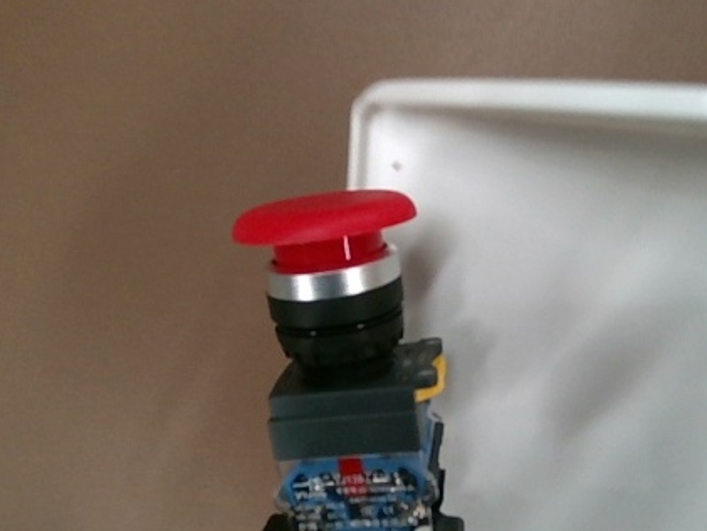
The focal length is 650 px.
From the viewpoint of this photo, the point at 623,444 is 243 mm away.
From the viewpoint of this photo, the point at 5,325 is 404 mm away.
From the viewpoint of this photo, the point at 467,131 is 222 mm away.
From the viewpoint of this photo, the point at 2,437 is 423 mm away.
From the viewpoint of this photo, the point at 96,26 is 351 mm away.
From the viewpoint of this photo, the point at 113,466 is 403 mm away.
